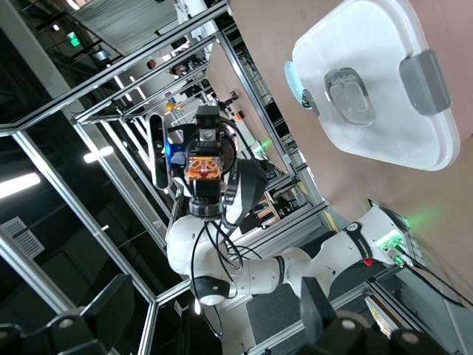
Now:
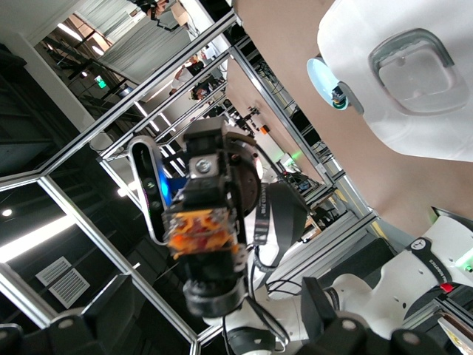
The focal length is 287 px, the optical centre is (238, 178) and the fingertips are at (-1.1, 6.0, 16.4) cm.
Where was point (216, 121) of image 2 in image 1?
[216, 109]
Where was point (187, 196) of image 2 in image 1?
[199, 149]
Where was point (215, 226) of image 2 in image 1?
[213, 166]
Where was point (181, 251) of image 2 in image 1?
[192, 178]
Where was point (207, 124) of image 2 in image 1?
[211, 110]
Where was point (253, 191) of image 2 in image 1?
[230, 158]
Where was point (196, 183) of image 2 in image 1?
[202, 143]
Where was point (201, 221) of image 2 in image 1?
[206, 163]
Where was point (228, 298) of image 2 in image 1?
[214, 207]
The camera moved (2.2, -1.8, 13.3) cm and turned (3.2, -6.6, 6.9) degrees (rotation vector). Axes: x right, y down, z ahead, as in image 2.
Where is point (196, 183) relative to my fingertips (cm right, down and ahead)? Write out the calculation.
Same point in image 1: (202, 143)
Lens distortion: small
Without the rotation = (202, 143) rotated by (-3.2, 6.6, -6.9) degrees = (232, 162)
Shift in x = 232 - 196 = 36 px
Pixels from centre = 232 - 238 = -6 px
Depth = (focal length * move right - pixels from centre * move ahead) / shift = (287 * 2.2 - (-6) * 13.3) / 36 = (631.4 - (-79.8)) / 36 = 711.2 / 36 = 19.8 cm
Right of the camera = (x - centre x) * depth / focal length = (196 - 238) * 19.8 / 287 = -2.9 cm
Down from the camera = (y - centre y) * depth / focal length = (183 - 178) * 19.8 / 287 = 0.3 cm
From the fingertips = (right, down, depth) - fingertips = (-2.9, 0.3, 19.8) - (-1.1, 6.0, 16.4) = (-1.8, -5.7, 3.4) cm
Would closing now pinch that exact spot? no
